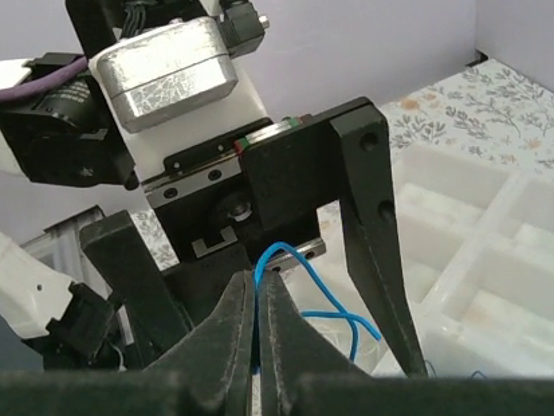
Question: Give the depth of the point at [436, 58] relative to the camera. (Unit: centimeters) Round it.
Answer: 98 cm.

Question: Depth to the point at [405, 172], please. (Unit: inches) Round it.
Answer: 29 in.

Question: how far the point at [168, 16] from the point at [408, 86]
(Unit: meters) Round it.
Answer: 0.83 m.

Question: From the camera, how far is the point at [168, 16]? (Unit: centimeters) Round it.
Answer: 23 cm.

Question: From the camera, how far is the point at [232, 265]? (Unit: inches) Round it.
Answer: 10 in.

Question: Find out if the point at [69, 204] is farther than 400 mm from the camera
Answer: Yes.

